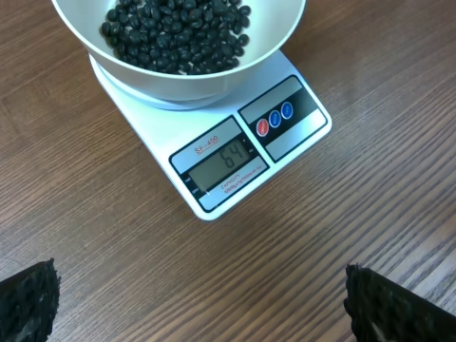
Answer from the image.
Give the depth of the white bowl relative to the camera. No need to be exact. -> around 9 inches
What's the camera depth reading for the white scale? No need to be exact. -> around 10 inches
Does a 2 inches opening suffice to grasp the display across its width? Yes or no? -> yes
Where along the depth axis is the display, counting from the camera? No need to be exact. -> around 10 inches
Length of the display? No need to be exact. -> around 2 inches
